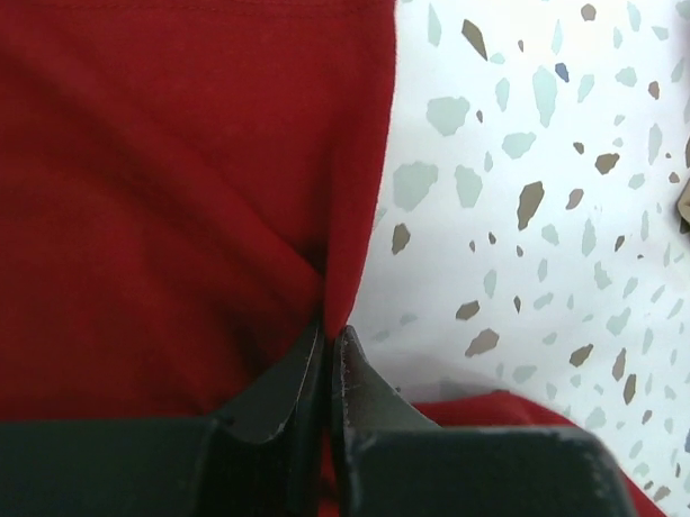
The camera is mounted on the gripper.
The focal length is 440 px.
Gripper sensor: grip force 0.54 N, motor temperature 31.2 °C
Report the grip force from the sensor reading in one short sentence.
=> The grip force is 0.54 N.
Which is nearer to us in this shot, the crimson cloth near column 338, row 270 or the surface at column 168, row 33?
=> The surface at column 168, row 33.
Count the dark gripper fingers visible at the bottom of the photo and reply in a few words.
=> Two fingers.
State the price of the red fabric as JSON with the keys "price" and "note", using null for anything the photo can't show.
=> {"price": null, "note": "The price can't be told from the photo."}
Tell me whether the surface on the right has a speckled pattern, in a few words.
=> Yes, it does.
How far from the camera would you say the surface at column 108, row 67 is (cm)?
=> 12.6 centimetres.
